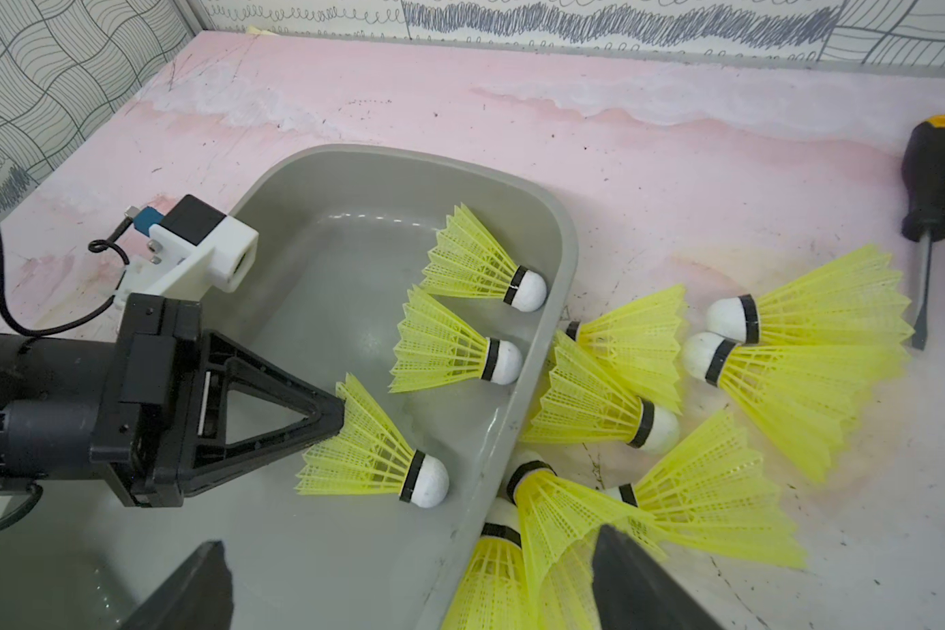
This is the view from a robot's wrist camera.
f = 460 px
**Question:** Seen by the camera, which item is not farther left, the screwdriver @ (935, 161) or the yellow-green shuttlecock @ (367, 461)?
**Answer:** The screwdriver.

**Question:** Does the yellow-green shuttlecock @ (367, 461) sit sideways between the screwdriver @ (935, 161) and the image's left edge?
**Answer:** Yes.

